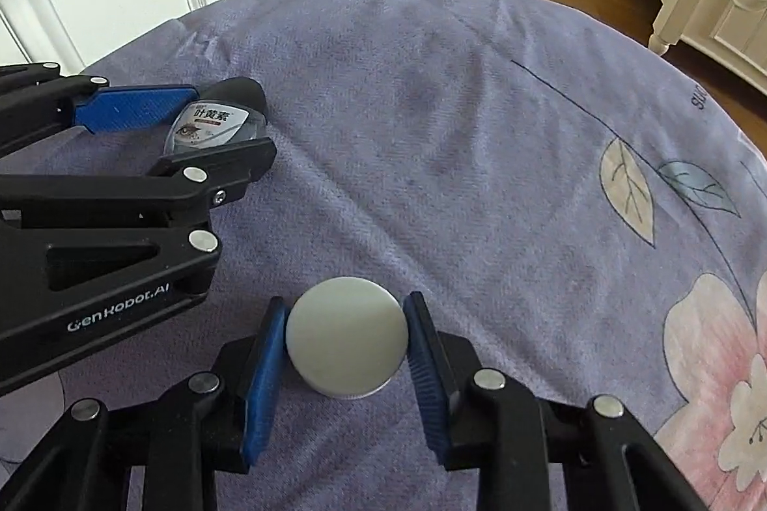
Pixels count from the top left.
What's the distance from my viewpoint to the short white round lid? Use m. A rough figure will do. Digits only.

0.10

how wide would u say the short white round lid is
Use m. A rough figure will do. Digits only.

0.03

